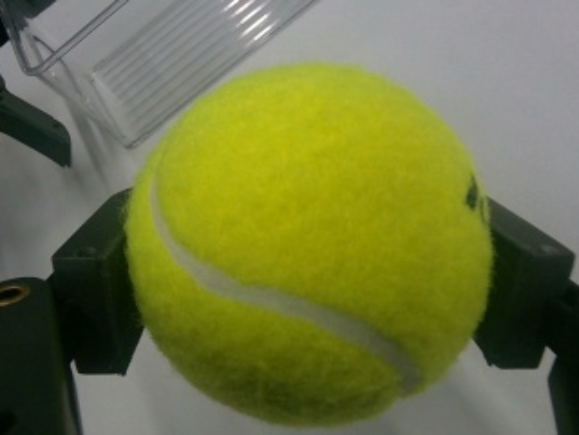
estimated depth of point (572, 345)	7.0 centimeters
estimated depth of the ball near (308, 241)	5.4 centimeters
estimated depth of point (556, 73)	18.0 centimeters
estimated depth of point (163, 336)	6.2 centimeters
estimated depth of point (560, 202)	15.9 centimeters
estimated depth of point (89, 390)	18.7 centimeters
